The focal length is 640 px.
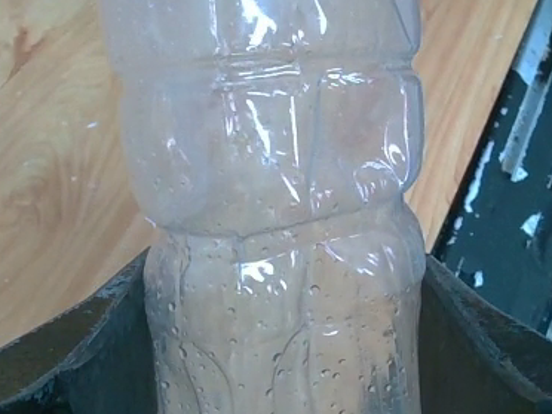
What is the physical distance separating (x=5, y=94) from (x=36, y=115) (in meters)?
0.01

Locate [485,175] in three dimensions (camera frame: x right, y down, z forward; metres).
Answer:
(0.106, -0.016, 0.321)

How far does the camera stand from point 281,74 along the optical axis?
123mm

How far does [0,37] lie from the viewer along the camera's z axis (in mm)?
274

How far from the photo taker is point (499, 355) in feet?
0.29

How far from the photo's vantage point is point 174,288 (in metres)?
0.13

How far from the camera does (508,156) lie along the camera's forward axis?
1.073 ft

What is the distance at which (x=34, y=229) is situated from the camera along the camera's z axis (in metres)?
0.26

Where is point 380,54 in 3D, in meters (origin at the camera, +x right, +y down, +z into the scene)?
(0.021, -0.031, 0.129)

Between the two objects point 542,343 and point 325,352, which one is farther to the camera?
point 325,352

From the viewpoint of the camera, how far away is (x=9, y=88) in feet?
0.88

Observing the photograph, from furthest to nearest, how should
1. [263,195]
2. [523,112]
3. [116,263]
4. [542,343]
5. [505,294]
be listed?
[523,112] → [505,294] → [116,263] → [263,195] → [542,343]

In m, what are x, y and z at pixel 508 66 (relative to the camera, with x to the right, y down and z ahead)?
(0.127, -0.077, 0.343)

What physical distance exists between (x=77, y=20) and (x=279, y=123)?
196mm

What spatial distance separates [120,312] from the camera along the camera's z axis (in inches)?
4.10

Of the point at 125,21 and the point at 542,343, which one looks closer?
the point at 542,343

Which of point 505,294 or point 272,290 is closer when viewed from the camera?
point 272,290

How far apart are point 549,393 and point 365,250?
0.06m

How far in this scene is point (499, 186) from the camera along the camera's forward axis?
0.32 m

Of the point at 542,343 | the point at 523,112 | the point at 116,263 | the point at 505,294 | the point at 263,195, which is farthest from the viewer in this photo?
the point at 523,112

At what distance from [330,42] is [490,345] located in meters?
0.07

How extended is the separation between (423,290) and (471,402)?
35mm
